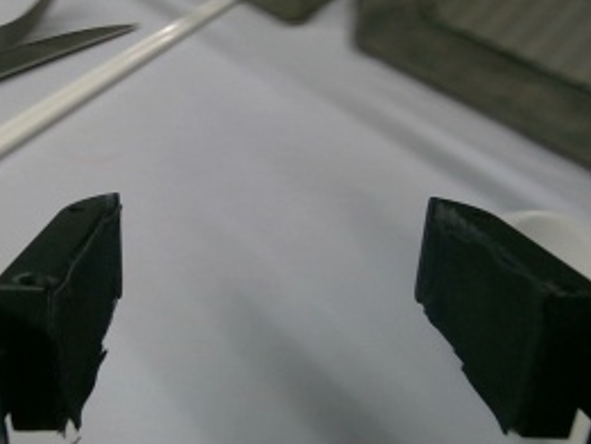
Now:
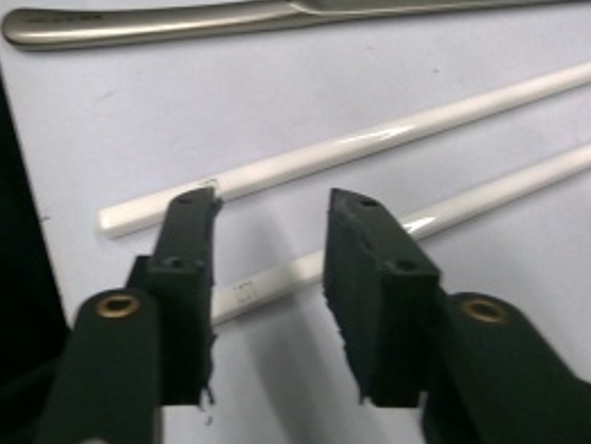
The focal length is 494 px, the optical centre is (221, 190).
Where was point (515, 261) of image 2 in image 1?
[12, 225]
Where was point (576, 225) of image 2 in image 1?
[51, 191]
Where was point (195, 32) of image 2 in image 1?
out of view
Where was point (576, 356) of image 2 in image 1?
hidden
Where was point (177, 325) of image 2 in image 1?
on the gripper
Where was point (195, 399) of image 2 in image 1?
on the gripper
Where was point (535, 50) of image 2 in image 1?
[39, 92]
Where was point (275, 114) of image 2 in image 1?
out of view
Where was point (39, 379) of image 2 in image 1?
on the gripper
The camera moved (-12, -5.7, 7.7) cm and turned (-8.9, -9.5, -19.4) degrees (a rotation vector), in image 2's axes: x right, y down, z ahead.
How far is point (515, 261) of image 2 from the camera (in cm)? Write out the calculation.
Same point in image 1: (12, 225)
Lens distortion: small
Corrected for the turn = (12, 225) rotated by (8.9, 9.5, 19.4) degrees = (113, 94)
Shift in x = 113 - 515 = -402 px
Pixels from centre = 113 - 221 = -108 px
Depth = (focal length * move right - pixels from centre * move ahead) / shift = (494 * (-12) - (-108) * 7.7) / (-402) = (-5928 - (-831.6)) / (-402) = -5096.4 / (-402) = 12.7 cm
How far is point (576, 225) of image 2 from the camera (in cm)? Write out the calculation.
Same point in image 1: (51, 191)
Lens distortion: small
Corrected for the turn = (51, 191) rotated by (8.9, 9.5, 19.4) degrees = (156, 74)
Shift in x = 156 - 576 = -420 px
Pixels from centre = 156 - 221 = -65 px
Depth = (focal length * move right - pixels from centre * move ahead) / shift = (494 * (-12) - (-65) * 7.7) / (-420) = (-5928 - (-500.5)) / (-420) = -5427.5 / (-420) = 12.9 cm
